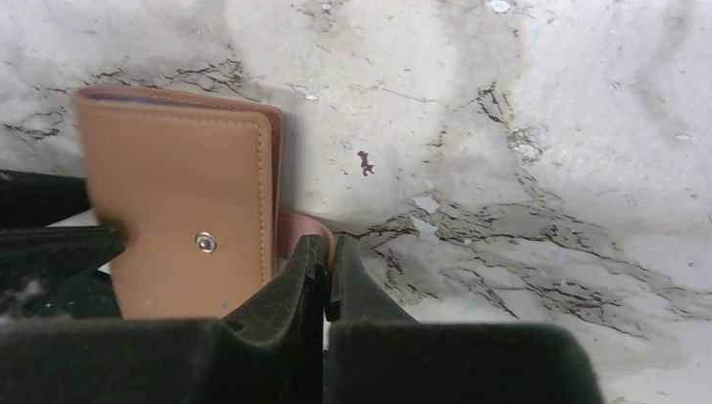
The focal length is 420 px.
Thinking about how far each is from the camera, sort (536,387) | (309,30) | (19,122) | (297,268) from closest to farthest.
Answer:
(536,387) < (297,268) < (309,30) < (19,122)

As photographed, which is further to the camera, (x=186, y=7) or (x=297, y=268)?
(x=186, y=7)

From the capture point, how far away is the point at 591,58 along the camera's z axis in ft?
0.40

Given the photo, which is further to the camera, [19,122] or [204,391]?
[19,122]

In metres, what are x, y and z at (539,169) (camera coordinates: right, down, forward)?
(0.060, -0.011, 0.137)

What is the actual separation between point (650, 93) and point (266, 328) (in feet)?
0.40

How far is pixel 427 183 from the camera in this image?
14.8 cm

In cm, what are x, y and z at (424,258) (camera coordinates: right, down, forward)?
(2.6, 2.1, 16.1)

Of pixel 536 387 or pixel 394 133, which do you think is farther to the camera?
pixel 394 133

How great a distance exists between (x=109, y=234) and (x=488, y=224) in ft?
0.46

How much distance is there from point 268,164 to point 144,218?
0.193 ft

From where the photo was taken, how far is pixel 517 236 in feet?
0.49

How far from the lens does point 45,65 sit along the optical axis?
0.546 feet

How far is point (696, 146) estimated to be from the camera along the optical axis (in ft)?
0.41

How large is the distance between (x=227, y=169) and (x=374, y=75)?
0.191 ft

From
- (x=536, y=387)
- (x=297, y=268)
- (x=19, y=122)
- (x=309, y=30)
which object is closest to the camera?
(x=536, y=387)

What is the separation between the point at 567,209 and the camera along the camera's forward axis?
0.14 metres

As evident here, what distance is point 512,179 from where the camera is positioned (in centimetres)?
14.0

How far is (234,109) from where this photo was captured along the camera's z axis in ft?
0.47

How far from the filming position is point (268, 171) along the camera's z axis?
13.8cm

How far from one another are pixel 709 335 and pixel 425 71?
5.23 inches

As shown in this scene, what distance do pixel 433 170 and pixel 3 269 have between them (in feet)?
0.47

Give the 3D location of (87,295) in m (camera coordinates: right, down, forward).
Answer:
(-0.140, 0.049, 0.215)
